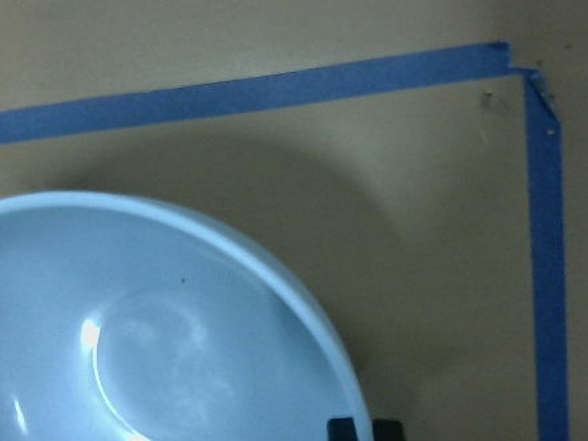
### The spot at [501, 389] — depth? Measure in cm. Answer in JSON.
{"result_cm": 19.5}

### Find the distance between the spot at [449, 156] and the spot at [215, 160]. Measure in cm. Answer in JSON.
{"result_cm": 7.1}

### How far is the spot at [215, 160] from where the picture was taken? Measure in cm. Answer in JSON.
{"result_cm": 19.1}

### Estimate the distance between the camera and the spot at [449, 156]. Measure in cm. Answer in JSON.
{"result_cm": 18.1}

